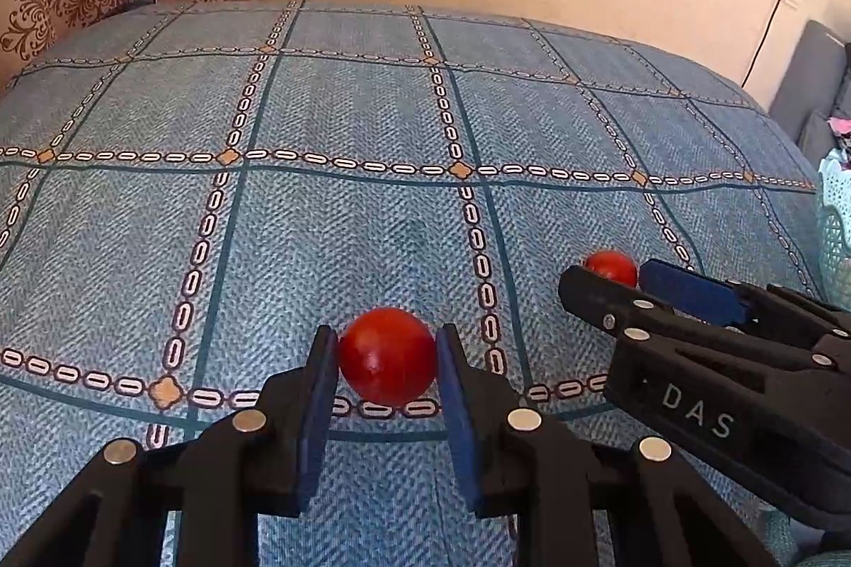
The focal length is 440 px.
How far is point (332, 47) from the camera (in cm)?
32.2
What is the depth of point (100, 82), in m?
0.264
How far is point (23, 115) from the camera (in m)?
0.229
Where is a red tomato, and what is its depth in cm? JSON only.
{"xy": [389, 358], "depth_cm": 11.1}
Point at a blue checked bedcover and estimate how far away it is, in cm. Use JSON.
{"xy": [192, 185], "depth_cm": 20.6}
